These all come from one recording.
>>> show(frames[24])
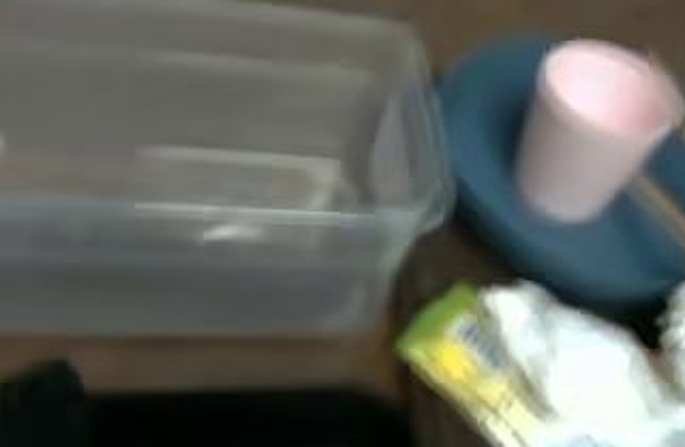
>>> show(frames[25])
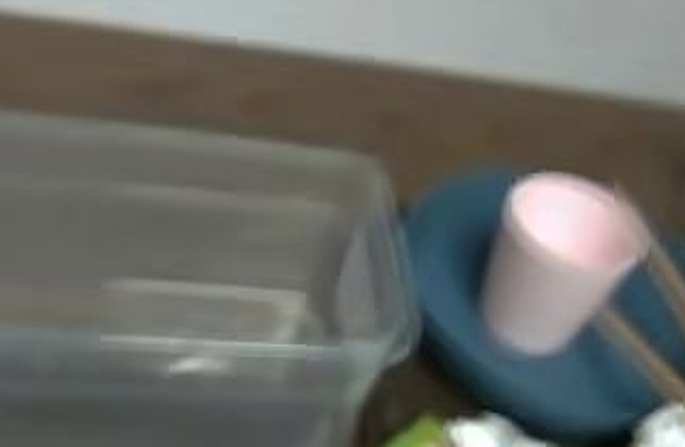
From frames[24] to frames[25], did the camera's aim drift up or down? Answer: up
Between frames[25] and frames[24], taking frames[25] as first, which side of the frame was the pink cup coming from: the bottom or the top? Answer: the bottom
